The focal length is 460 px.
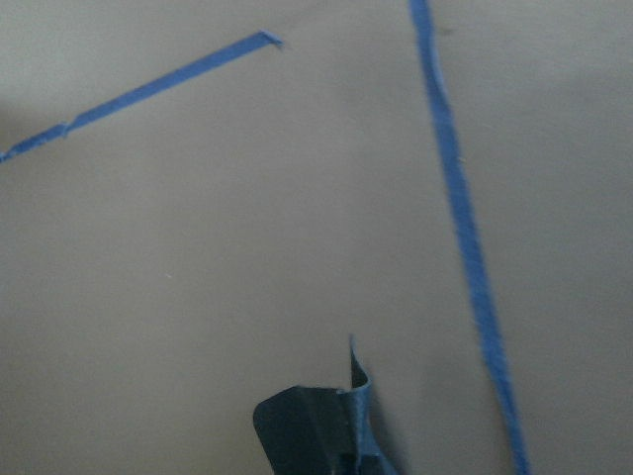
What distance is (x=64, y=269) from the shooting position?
1.112ft

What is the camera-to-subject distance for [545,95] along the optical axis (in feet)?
0.668

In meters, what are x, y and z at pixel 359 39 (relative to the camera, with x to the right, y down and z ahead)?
(0.022, -0.106, 0.246)

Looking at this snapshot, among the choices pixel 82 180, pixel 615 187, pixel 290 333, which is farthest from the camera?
pixel 82 180

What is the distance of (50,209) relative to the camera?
0.348m

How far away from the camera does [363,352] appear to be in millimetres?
239

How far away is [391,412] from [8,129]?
1.218 feet

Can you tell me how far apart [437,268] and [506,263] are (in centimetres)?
3.2

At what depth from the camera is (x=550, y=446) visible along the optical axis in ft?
0.649

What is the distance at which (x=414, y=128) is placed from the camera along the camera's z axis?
23.2 centimetres

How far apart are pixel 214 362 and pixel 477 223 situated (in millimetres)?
175

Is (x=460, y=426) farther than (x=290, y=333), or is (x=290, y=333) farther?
(x=290, y=333)

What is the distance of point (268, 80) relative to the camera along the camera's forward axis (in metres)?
0.270

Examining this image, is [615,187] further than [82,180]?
No

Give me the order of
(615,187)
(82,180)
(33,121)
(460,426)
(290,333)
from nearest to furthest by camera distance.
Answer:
(615,187) < (460,426) < (290,333) < (82,180) < (33,121)

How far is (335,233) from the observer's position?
24.9 cm

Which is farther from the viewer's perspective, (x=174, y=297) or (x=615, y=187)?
(x=174, y=297)

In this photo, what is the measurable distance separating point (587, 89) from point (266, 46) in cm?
17.3

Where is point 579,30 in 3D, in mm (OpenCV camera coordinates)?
(114, -90, 199)

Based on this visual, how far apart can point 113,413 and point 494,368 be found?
253 mm

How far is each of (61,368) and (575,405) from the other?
0.332 meters

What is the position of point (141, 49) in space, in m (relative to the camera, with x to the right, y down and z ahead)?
(-0.121, -0.128, 0.314)

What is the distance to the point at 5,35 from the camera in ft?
1.262
